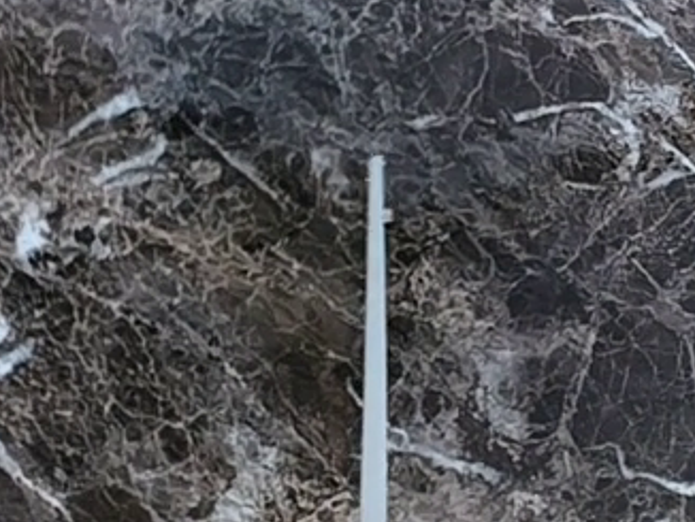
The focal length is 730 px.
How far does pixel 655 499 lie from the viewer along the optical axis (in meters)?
0.25

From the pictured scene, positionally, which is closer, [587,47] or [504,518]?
[504,518]

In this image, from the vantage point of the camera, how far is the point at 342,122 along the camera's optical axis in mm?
222

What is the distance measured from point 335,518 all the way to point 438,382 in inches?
2.06

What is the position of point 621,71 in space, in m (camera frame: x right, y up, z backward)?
(0.106, 0.072, -0.261)

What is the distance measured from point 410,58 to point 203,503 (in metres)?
0.15

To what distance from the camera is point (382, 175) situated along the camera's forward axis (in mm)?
224

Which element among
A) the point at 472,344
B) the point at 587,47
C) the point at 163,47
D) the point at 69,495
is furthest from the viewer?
the point at 587,47

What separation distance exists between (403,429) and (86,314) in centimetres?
9.9

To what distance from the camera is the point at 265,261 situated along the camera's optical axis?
8.27 inches

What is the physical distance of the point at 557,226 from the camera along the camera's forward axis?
0.24m

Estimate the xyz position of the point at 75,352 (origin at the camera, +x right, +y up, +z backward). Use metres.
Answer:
(-0.074, -0.026, -0.190)

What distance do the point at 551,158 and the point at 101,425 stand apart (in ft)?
0.56

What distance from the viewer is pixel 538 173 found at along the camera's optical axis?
243 millimetres

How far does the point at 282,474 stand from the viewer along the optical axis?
205 millimetres

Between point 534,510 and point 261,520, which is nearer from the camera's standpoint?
point 261,520

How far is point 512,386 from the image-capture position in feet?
0.76
